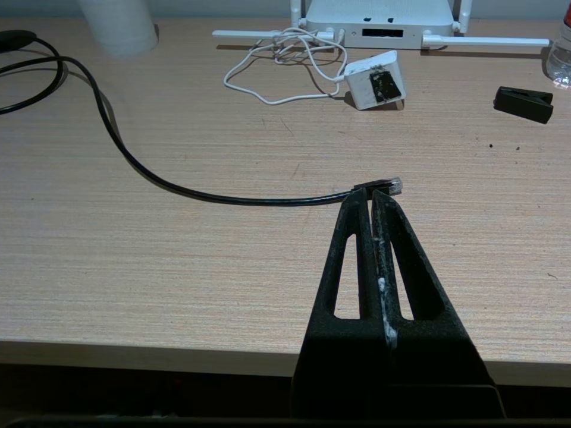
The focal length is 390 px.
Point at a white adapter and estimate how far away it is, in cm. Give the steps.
Pixel: (373, 73)
Opposite edges: (350, 90), (401, 78)
Span in pixels = sqrt((401 - 350)^2 + (90 - 78)^2) = 52 px
Real span ≈ 5.9 cm
Depth = focal length * real span / span in pixels = 390 * 5.9 / 52 = 44.2 cm
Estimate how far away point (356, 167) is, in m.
0.40
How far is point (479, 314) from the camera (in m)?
0.28
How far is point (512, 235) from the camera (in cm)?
33.6
